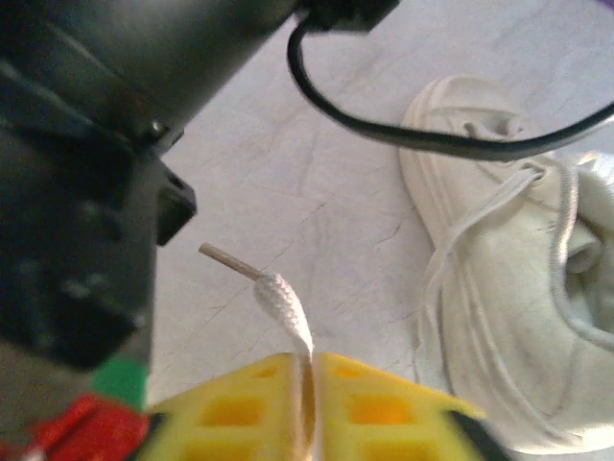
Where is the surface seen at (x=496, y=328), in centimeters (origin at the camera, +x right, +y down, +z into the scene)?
(9.3, 4.6, 17.8)

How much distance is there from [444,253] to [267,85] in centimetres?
21.0

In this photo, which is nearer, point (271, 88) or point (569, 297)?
point (569, 297)

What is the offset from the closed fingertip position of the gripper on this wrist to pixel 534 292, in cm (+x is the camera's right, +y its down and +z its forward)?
(10.3, -0.8, 7.4)

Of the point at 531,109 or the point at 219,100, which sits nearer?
the point at 219,100

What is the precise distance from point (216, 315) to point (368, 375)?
5.99 inches

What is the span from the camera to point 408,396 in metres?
0.071

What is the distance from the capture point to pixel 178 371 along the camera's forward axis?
198 mm

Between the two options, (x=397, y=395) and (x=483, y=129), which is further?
(x=483, y=129)

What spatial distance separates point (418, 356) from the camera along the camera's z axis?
21.2cm

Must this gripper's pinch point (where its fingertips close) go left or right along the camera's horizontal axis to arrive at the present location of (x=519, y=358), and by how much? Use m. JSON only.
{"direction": "right", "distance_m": 0.097}

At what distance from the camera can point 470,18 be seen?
41.0 centimetres

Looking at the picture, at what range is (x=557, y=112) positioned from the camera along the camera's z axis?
13.42 inches

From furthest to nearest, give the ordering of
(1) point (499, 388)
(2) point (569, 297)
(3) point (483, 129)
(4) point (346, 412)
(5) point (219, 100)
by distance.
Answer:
(5) point (219, 100) → (3) point (483, 129) → (2) point (569, 297) → (1) point (499, 388) → (4) point (346, 412)

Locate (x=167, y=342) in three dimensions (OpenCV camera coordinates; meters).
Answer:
(-0.073, 0.060, 0.205)

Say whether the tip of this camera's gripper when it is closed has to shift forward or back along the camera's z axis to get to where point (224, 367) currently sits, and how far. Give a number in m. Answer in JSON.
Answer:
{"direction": "forward", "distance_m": 0.109}

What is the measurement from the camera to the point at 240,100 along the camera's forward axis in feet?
1.007

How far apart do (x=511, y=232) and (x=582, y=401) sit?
0.248 ft

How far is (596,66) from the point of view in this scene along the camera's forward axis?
0.386m

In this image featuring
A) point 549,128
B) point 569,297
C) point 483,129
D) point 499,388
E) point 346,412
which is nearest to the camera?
point 346,412

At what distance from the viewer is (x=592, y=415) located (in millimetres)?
149

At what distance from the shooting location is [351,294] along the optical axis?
0.754 ft

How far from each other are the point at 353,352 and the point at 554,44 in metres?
0.408

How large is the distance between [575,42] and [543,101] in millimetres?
127

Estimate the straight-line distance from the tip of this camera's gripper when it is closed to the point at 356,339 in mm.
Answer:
130

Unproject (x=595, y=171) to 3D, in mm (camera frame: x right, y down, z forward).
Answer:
(138, -28, 175)

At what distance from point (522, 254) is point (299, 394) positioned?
147 millimetres
